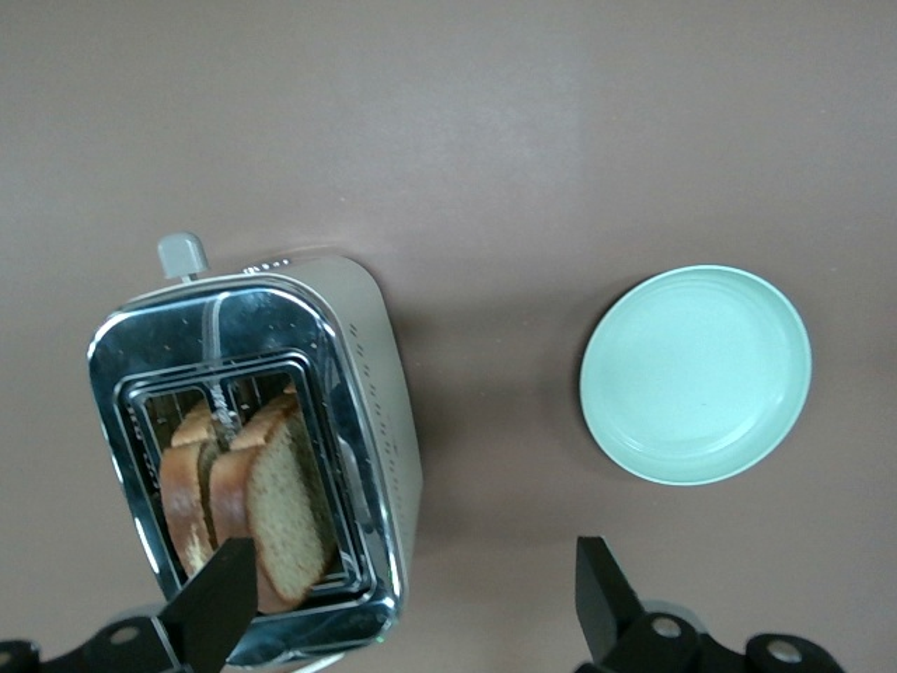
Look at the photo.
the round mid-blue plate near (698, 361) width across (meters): 0.20
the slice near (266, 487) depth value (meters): 0.29
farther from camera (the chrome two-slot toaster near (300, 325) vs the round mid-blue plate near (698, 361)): round mid-blue plate
